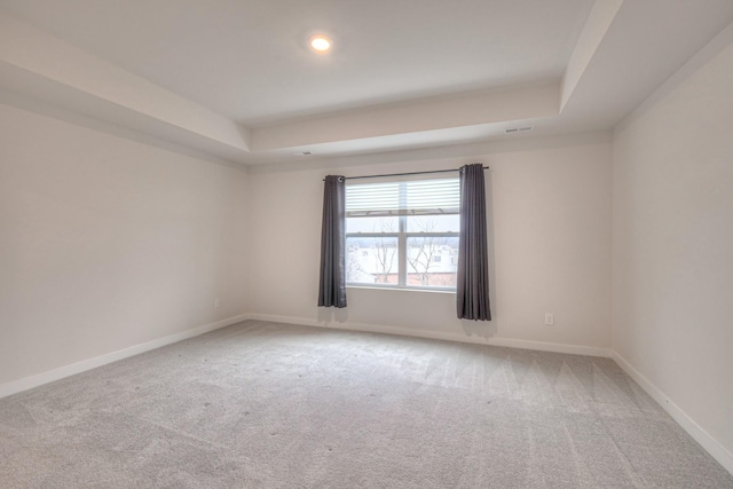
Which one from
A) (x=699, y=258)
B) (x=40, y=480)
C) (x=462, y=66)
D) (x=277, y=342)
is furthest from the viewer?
(x=277, y=342)

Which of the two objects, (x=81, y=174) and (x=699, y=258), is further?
(x=81, y=174)

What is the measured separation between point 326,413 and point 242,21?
2.74 m

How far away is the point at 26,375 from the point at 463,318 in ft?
13.4

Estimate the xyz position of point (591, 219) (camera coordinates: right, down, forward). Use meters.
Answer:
(2.37, -0.27, 3.34)

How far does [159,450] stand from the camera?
1.84 metres

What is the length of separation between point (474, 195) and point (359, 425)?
2684 mm

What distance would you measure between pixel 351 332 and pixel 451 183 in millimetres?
2338

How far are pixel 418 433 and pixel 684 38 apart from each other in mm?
2819

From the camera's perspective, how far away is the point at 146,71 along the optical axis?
8.95 feet

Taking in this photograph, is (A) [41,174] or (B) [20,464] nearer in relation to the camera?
(B) [20,464]

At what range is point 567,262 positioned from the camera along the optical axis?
11.3 ft

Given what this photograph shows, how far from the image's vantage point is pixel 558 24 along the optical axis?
2107mm

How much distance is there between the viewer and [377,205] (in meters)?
4.30

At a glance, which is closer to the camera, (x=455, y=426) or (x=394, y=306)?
(x=455, y=426)

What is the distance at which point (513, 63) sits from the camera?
8.46 feet

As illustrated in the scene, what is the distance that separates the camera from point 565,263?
136 inches

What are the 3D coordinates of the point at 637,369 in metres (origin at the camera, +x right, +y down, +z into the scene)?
(2.35, 1.09, 2.75)

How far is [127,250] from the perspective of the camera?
331cm

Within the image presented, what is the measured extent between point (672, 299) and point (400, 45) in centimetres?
268

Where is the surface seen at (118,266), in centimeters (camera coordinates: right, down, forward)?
(-253, 22, 322)

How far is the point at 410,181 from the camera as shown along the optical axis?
4.08 metres

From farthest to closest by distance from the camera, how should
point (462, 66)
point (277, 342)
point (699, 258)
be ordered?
1. point (277, 342)
2. point (462, 66)
3. point (699, 258)
